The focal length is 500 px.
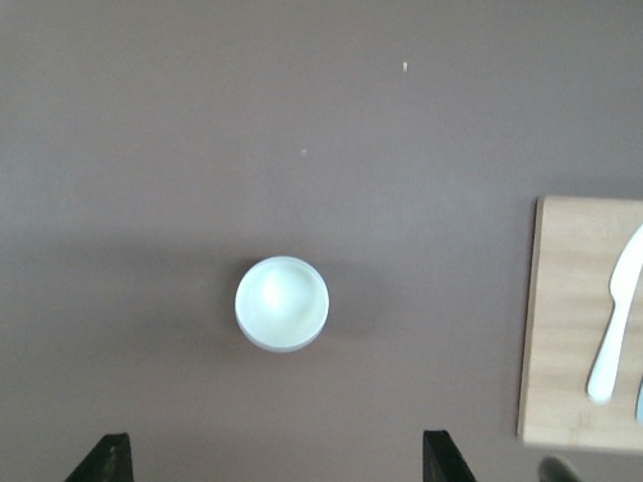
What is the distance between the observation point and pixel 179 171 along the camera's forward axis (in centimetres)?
48.6

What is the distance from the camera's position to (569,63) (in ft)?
1.57

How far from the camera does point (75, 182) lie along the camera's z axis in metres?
0.49

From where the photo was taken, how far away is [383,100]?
481mm

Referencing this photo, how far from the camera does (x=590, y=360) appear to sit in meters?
0.47

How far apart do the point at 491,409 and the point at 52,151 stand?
50.6cm

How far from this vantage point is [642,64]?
1.563ft

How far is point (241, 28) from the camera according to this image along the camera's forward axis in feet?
1.58

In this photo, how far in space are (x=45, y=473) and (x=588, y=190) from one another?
24.19 inches

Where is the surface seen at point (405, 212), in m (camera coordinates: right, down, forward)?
(0.081, -0.028, 0.483)

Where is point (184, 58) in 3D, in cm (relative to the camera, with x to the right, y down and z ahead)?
(-13.4, -17.9, 48.4)

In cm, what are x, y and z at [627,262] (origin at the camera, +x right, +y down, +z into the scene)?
(28.4, 2.0, 46.2)

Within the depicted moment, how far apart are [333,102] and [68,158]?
0.884 feet

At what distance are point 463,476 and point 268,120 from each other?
41.4 cm

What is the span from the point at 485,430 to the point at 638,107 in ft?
1.13

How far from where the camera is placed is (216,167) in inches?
19.11

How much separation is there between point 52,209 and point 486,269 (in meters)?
0.43

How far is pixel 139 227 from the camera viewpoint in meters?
0.49
